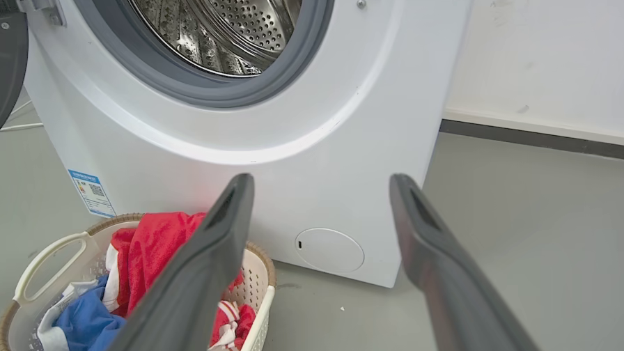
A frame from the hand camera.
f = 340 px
In this picture, how far from the camera is the point at (1,210)? A rough figure will do. Tell me briefly. Looks like 76cm.
In this picture, how far from the camera is the point at (219,264)? A rough figure will do. Tell me briefly. Looks like 8cm.
In this picture, how far from the camera is the point at (404,51)? A rough figure will do. Tell me briefly. Looks like 33cm.
In this picture, how far from the camera is the point at (489,154)? A rough figure will do. Tell me briefly. Looks like 94cm.
In this picture, how far from the camera is the point at (381,65)? A rough figure will do. Tell me briefly. Looks like 35cm.
